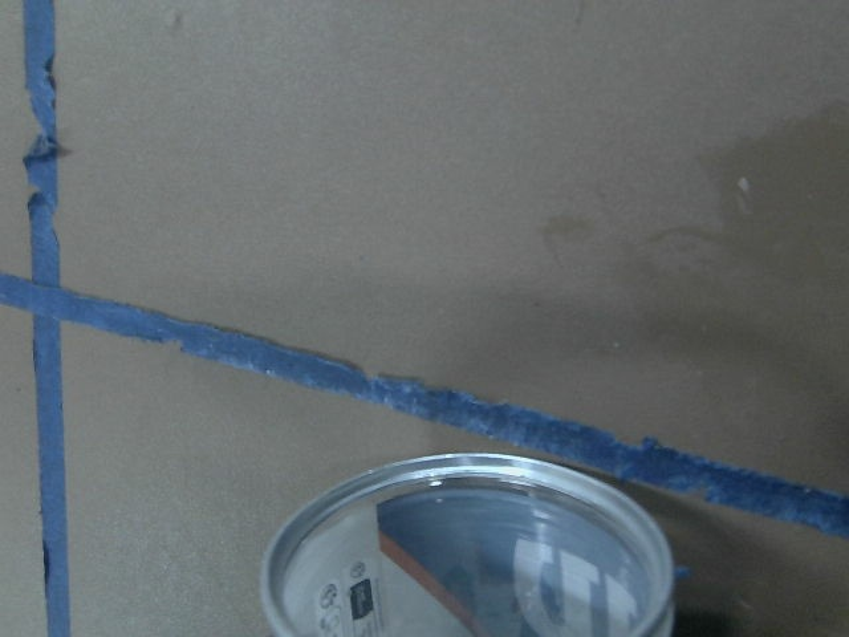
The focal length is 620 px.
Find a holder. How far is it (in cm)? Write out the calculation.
Pixel: (464, 572)
Edge pixels: (269, 545), (667, 545)
Size in the image = 667 - 269 = 398 px
Real size ~ 9.0 cm
Depth = focal length * real size / size in the image = 620 * 9.0 / 398 = 14.0 cm
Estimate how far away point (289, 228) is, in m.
0.154
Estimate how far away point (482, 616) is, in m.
0.149
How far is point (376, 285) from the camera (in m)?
0.151
